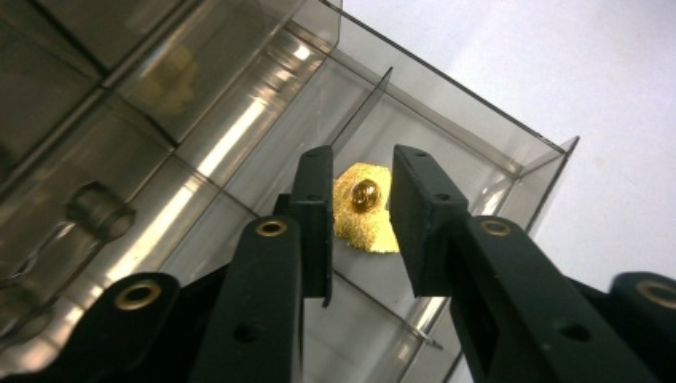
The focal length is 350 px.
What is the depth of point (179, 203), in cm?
13.1
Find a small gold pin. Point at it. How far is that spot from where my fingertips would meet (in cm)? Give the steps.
Where the fingertips would meet: pixel (369, 197), depth ≈ 11.2 cm
Small gold pin: pixel (359, 229), depth ≈ 12.6 cm
Ahead = object depth - fingertip depth = 12.6 - 11.2 = 1.4 cm
Right of the fingertips ≈ -0.2 cm
Down from the fingertips ≈ 1.2 cm
Distance = √(ahead² + right² + down²) = √(1.4² + (-0.2)² + 1.2²) = 1.9 cm
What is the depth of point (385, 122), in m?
0.145
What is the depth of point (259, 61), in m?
0.149
